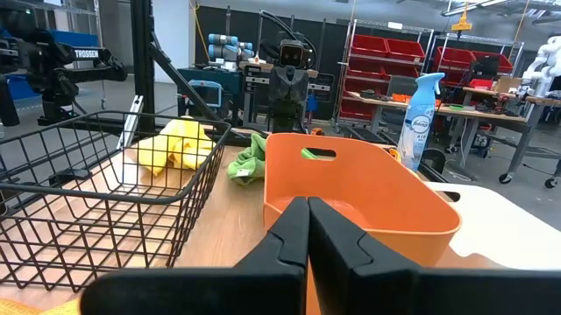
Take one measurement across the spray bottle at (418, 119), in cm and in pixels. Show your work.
Actual size ≈ 5.5 cm
Edges: (406, 116), (430, 122)
Apparent size = √((430 − 406)² + (122 − 116)²) = 25 px
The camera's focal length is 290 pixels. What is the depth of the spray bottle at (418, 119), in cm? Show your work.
Distance = focal length × actual size / apparent size = 290 × 5.5 / 25 = 63.8 cm
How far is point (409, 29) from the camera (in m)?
3.95
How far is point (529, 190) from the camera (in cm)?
288.3
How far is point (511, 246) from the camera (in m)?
0.34
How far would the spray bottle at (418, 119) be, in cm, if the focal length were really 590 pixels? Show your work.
Distance = focal length × actual size / apparent size = 590 × 5.5 / 25 = 129.8 cm
